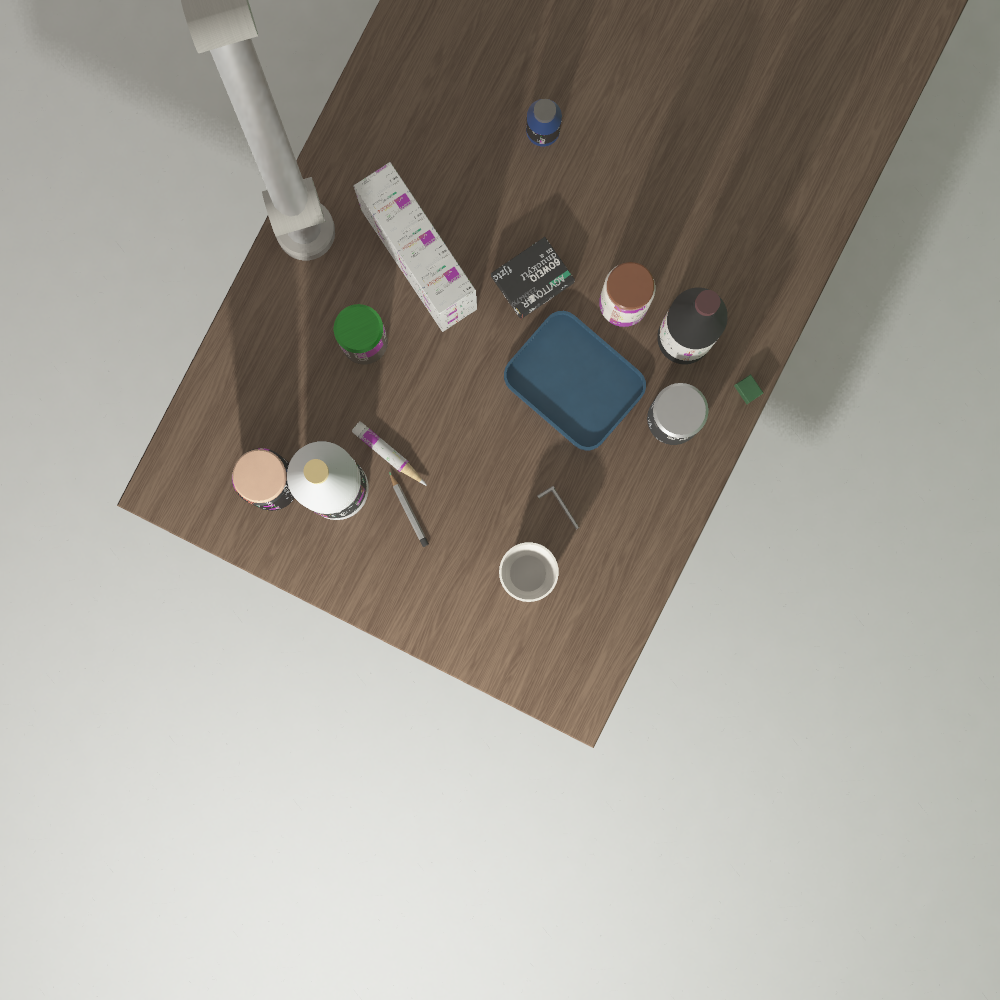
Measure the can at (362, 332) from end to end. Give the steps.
True size ≈ 6.4 cm
Edge pixels: (339, 345), (382, 323)
Size in pixels = sqrt((382 - 339)^2 + (345 - 323)^2) = 48 px
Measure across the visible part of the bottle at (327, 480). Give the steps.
True size ≈ 8.6 cm
Edge pixels: (303, 505), (351, 457)
Size in pixels = sqrt((351 - 303)^2 + (505 - 457)^2) = 68 px
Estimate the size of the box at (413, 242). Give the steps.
True size ≈ 23.2 cm
Edge pixels: (369, 176), (463, 317)
Size in pixels = sqrt((463 - 369)^2 + (317 - 176)^2) = 169 px
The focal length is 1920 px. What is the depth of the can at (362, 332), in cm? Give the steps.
Distance from the camera = focal length * true size / size in pixels = 1920 * 6.4 / 48 = 256.0 cm
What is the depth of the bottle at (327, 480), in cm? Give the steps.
Distance from the camera = focal length * true size / size in pixels = 1920 * 8.6 / 68 = 242.8 cm
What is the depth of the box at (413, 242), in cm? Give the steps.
Distance from the camera = focal length * true size / size in pixels = 1920 * 23.2 / 169 = 263.6 cm
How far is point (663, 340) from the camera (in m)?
2.604
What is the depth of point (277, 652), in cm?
324.6
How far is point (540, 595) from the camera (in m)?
2.576
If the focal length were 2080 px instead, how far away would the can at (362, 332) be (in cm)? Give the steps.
Distance from the camera = focal length * true size / size in pixels = 2080 * 6.4 / 48 = 277.3 cm
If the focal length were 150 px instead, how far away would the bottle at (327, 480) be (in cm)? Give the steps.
Distance from the camera = focal length * true size / size in pixels = 150 * 8.6 / 68 = 19.0 cm
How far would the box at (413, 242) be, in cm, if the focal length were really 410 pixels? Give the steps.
Distance from the camera = focal length * true size / size in pixels = 410 * 23.2 / 169 = 56.3 cm
